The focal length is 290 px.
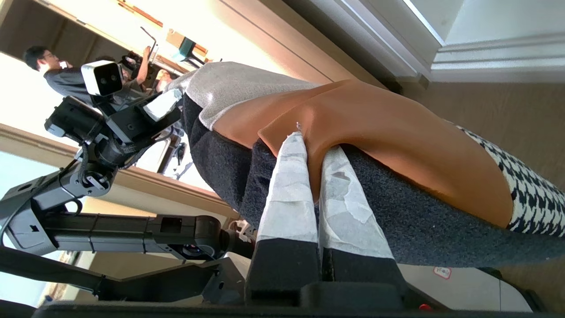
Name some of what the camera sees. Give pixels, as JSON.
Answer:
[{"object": "cushion", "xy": [388, 137]}]

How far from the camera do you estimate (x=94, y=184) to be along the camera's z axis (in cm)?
46.3

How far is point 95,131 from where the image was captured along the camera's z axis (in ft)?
1.464

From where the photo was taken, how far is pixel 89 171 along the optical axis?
1.516 ft

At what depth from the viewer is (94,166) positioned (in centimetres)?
46.5

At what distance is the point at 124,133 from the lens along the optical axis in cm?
40.9

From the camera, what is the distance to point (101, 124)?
445 mm

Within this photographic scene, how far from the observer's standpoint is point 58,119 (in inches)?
16.88

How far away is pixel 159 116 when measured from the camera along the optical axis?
16.06 inches
